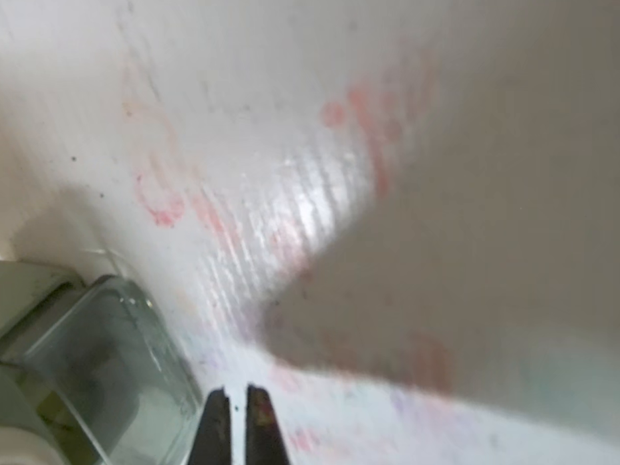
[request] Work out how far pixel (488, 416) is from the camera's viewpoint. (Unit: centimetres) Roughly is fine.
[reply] 8 centimetres
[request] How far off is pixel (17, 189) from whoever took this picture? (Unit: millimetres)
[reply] 102 millimetres
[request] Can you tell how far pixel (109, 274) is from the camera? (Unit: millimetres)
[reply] 105 millimetres
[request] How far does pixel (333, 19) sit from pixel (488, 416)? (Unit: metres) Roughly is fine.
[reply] 0.06 metres
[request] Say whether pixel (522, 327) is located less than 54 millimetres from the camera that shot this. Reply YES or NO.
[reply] NO
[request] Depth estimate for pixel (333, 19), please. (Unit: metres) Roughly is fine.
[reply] 0.05 metres
